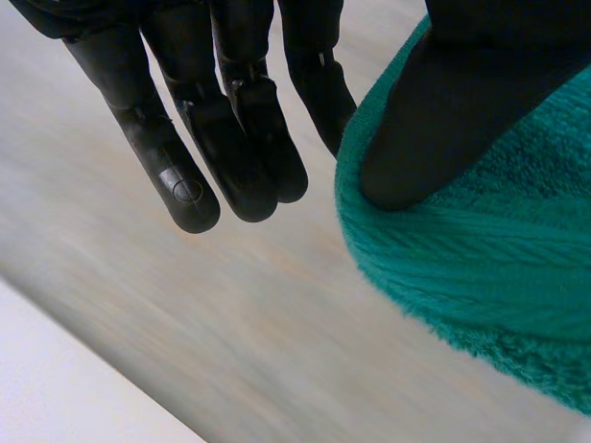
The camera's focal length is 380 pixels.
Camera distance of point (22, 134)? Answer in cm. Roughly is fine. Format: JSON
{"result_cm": 64}

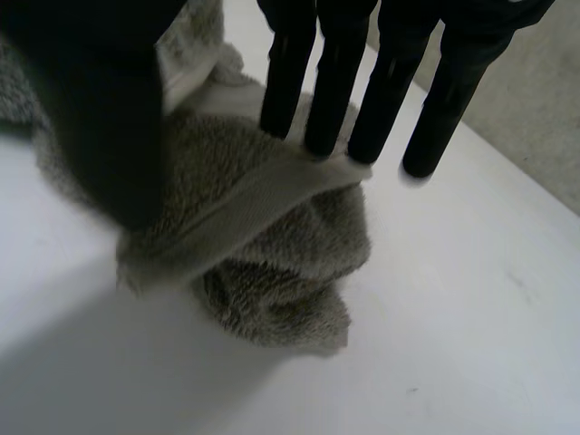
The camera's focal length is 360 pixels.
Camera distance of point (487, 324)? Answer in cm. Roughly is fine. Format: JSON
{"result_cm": 25}

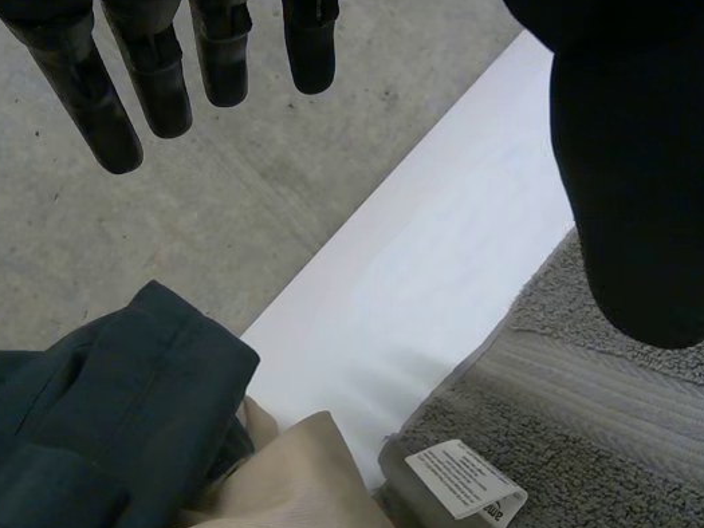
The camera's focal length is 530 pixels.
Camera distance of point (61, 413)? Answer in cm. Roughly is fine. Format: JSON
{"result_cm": 22}

